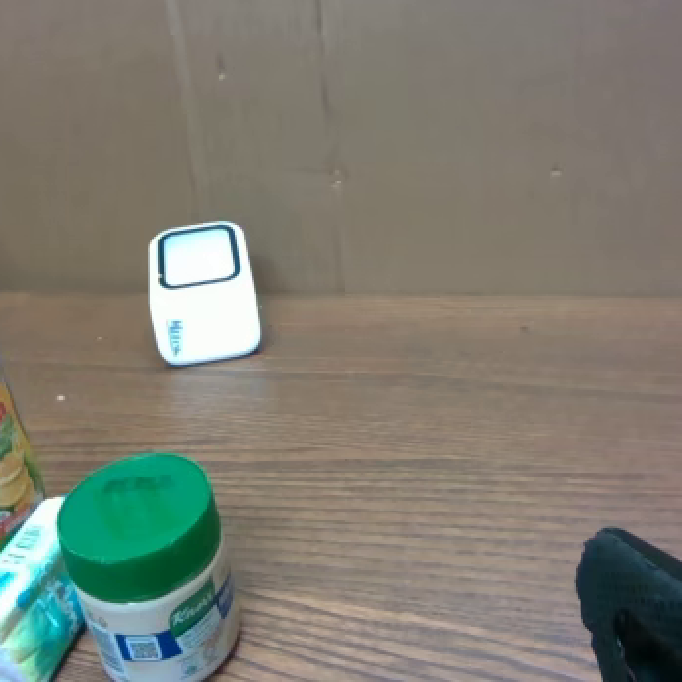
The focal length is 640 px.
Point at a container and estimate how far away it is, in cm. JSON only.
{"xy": [138, 521], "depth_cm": 25.7}
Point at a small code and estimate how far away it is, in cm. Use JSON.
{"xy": [144, 649], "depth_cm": 25.8}
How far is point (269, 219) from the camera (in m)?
0.649
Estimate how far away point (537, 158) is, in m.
0.544
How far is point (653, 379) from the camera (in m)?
0.447
